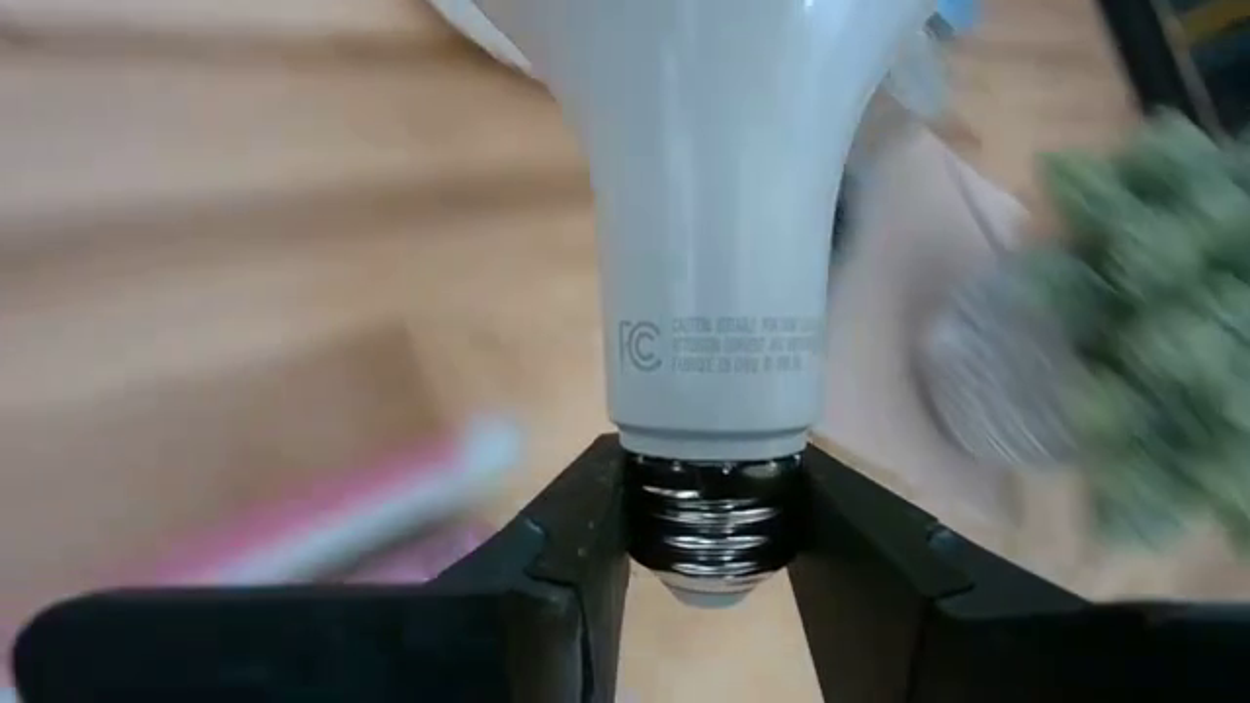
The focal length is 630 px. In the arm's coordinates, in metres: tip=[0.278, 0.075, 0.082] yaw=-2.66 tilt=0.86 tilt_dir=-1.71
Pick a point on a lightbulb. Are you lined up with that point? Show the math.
Lightbulb: at (706, 215)
Where the gripper would land, going straight down: (503, 503)
Offset right in the picture ≈ -0.025 m (as if seen from straight overhead; perspective puts the point's pixel right of the landing spot)
Offset up in the picture ≈ 0.023 m
Picture right, in the arm's axes = (cos(yaw), sin(yaw)) = (cos(-2.66), sin(-2.66)) = (-0.886, -0.463)
Picture up, in the arm's axes = (-sin(yaw), cos(yaw)) = (0.463, -0.886)
Move = offset right × picture right + offset up × picture up = -0.025 × (-0.886, -0.463) + 0.023 × (0.463, -0.886) = (0.033, -0.009) m
New position = tip + move = (0.278, 0.075) + (0.033, -0.009) = (0.311, 0.066) m
Length of the move = √(0.033² + (-0.009)²) = 0.034 m
Lined up (within 0.02 m)? 0.034 ≥ 0.02, so no
